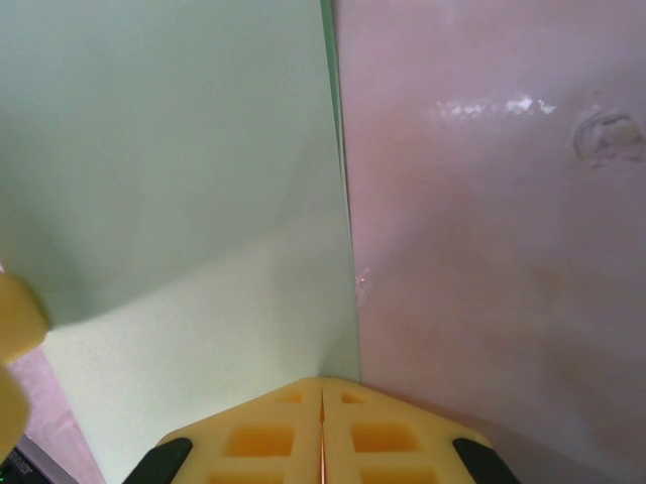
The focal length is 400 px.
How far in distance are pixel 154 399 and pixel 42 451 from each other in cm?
23.9

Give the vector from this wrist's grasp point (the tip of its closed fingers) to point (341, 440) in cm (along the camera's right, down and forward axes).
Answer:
(0.2, -0.4, -3.0)

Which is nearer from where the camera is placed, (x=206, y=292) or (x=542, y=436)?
(x=542, y=436)

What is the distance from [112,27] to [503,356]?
0.10 meters

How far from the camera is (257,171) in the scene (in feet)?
0.26

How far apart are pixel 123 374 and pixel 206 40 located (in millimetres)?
114

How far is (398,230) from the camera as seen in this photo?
6.8cm

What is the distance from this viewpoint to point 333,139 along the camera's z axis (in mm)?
70

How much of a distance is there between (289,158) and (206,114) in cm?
2.1

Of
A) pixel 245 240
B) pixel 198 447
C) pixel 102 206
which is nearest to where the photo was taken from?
pixel 198 447

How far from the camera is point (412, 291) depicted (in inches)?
2.78

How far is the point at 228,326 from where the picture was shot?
100mm

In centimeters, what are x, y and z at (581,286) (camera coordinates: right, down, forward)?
(3.6, 0.6, 5.5)

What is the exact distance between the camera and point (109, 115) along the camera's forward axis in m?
0.10

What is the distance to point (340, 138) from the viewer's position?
0.226ft

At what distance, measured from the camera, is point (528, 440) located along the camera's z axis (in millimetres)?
67

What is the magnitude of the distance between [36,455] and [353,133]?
14.18 inches

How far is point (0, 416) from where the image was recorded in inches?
2.83

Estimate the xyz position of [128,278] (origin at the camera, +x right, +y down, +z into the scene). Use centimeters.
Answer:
(-5.8, 1.0, 11.7)

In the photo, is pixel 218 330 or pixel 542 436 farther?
pixel 218 330

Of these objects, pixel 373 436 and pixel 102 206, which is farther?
pixel 102 206

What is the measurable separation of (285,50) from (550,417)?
75mm

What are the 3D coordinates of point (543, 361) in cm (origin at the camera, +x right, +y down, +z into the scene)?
(3.4, 1.8, 6.1)

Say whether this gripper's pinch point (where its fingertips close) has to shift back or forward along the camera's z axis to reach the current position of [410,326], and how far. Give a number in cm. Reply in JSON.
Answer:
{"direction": "back", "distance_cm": 2.0}

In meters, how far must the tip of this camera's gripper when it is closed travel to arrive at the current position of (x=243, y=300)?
0.03

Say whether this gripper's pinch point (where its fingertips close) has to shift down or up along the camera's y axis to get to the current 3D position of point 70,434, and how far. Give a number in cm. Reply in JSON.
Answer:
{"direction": "down", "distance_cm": 7.7}

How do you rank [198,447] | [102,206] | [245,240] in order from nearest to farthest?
[198,447] < [245,240] < [102,206]
